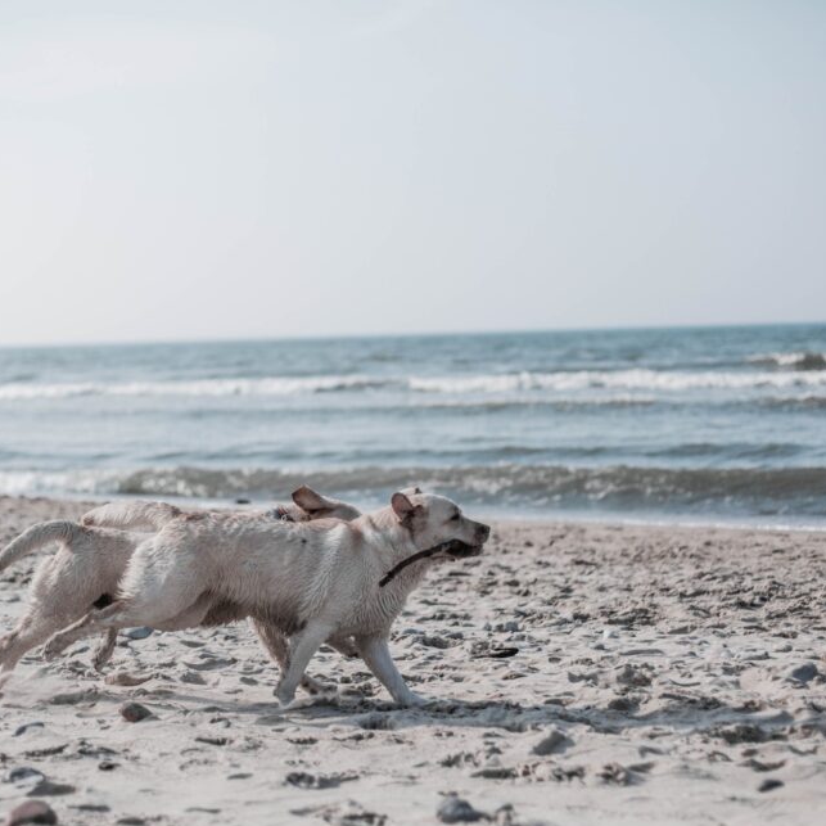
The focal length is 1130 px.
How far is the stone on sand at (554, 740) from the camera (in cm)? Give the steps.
Edges: (532, 754), (565, 733)
Actual size ≈ 18.6 cm
Size in the image = √((565 − 532)² + (754 − 733)²) = 39 px
Distance from the camera = focal length × actual size ÷ size in the image = 1130 × 18.6 ÷ 39 = 538.9 cm
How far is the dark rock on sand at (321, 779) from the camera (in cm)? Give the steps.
Edges: (285, 777), (357, 779)
Actual size ≈ 30.6 cm
Size in the image = √((357 − 285)² + (779 − 777)²) = 72 px
Distance from the camera = focal length × actual size ÷ size in the image = 1130 × 30.6 ÷ 72 = 480.2 cm
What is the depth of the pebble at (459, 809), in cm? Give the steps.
Edges: (436, 816), (488, 813)
Actual size ≈ 19.9 cm
Size in the image = √((488 − 436)² + (816 − 813)²) = 52 px
Distance from the camera = focal length × actual size ÷ size in the image = 1130 × 19.9 ÷ 52 = 432.4 cm
